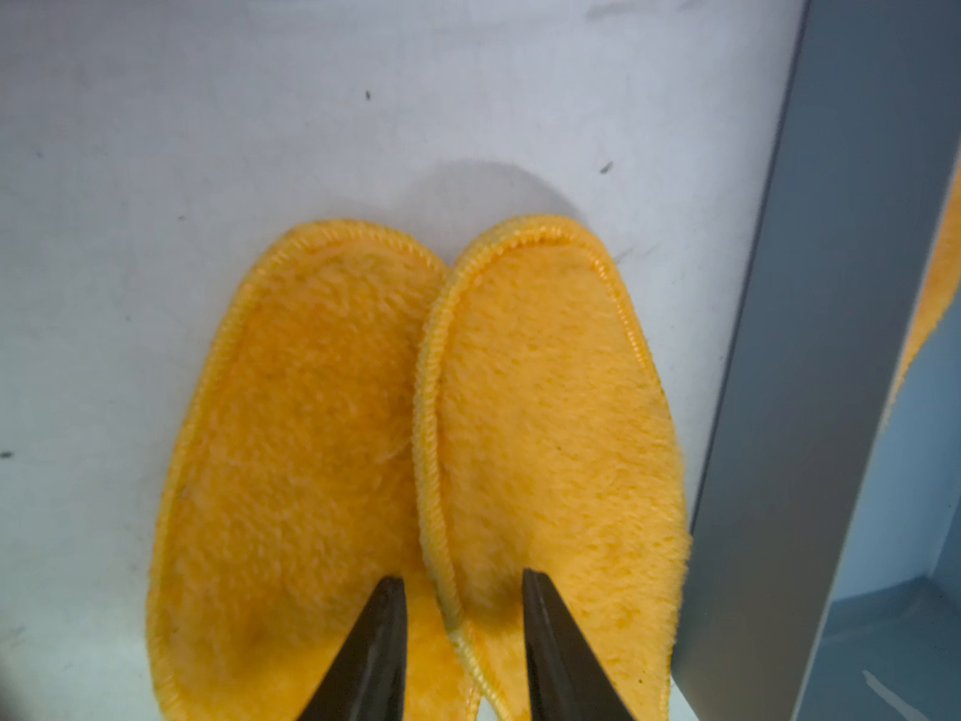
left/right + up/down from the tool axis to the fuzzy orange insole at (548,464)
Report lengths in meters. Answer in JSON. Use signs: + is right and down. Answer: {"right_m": 0.025, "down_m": -0.020}
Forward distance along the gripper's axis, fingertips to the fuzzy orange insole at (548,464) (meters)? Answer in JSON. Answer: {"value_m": 0.018}
